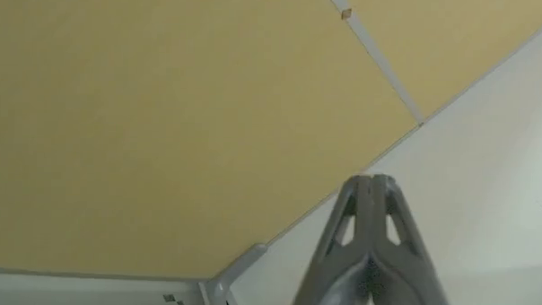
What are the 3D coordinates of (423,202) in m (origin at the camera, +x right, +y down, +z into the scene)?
(0.357, 0.120, 1.005)

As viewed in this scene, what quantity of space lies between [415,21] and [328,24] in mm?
174

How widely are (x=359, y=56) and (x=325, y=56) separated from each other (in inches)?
2.99

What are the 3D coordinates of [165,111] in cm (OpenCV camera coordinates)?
(-14.3, -5.7, 66.7)

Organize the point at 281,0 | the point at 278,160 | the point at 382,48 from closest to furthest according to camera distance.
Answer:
the point at 281,0
the point at 382,48
the point at 278,160

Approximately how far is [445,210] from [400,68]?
0.374m

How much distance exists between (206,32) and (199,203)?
1.289 feet

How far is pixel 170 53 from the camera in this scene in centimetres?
59.2

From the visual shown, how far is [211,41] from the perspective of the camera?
1.960 ft

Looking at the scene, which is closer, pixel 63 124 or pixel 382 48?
pixel 63 124

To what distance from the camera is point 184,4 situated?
544mm

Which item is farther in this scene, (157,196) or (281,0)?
(157,196)

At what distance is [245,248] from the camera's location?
1133 mm

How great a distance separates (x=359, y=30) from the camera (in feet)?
2.246

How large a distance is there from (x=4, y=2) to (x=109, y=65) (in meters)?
0.123

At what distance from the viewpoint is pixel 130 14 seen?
0.533 m

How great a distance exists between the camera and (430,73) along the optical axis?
0.858 metres

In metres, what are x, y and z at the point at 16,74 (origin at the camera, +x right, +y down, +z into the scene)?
(-0.269, -0.085, 0.546)

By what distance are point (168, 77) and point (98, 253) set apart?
0.423 meters

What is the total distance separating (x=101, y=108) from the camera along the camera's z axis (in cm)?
62.5

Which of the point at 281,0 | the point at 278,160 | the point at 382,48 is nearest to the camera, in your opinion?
the point at 281,0

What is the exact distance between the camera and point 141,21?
1.786ft

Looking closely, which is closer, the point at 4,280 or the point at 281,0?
the point at 281,0
